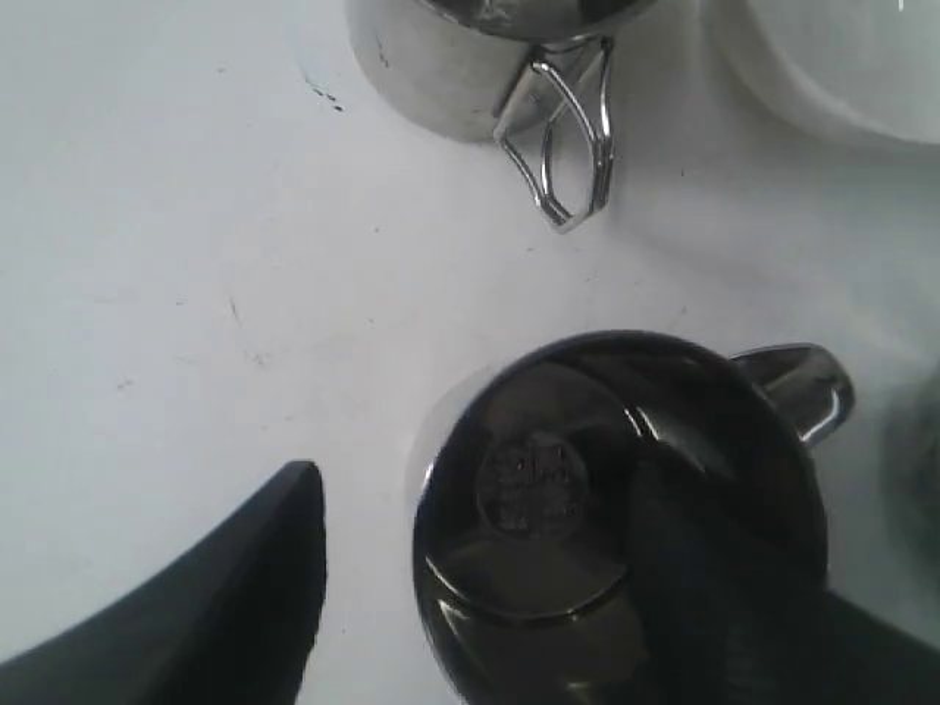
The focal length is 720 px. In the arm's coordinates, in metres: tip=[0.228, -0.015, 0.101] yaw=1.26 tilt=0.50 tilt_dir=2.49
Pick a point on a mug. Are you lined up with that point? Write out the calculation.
Mug: pixel (523, 458)
Spot straight below the gripper: (417, 464)
Offset right in the picture ≈ 0.028 m
Offset up in the picture ≈ 0.002 m
Picture right, in the arm's axes = (cos(yaw), sin(yaw)) = (cos(1.26), sin(1.26)) = (0.306, 0.952)
Picture up, in the arm's axes = (-sin(yaw), cos(yaw)) = (-0.952, 0.306)
Move = offset right × picture right + offset up × picture up = 0.028 × (0.306, 0.952) + 0.002 × (-0.952, 0.306) = (0.007, 0.027) m
Goal = tip + move = (0.228, -0.015) + (0.007, 0.027) = (0.235, 0.012) m
Distance to move = √(0.007² + 0.027²) = 0.028 m
Lined up (within 0.02 m)? 0.028 ≥ 0.02, so no
